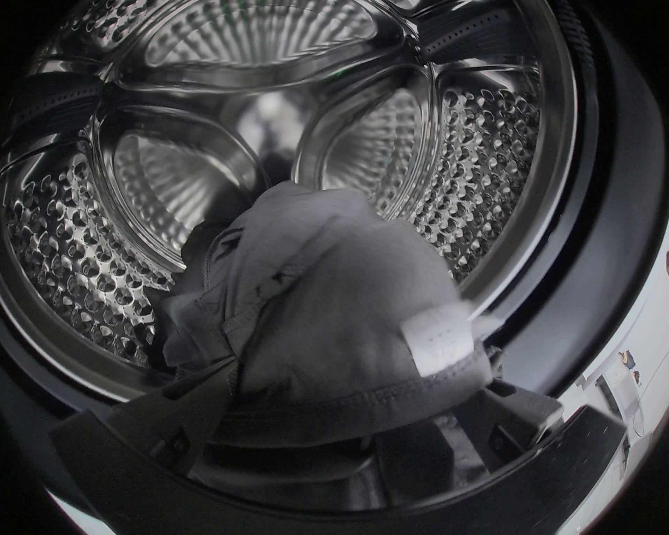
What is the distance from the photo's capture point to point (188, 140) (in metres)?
0.143

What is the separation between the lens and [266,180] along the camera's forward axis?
0.192 metres

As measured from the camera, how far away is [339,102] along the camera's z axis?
16.2 cm

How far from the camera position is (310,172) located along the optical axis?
0.661 feet
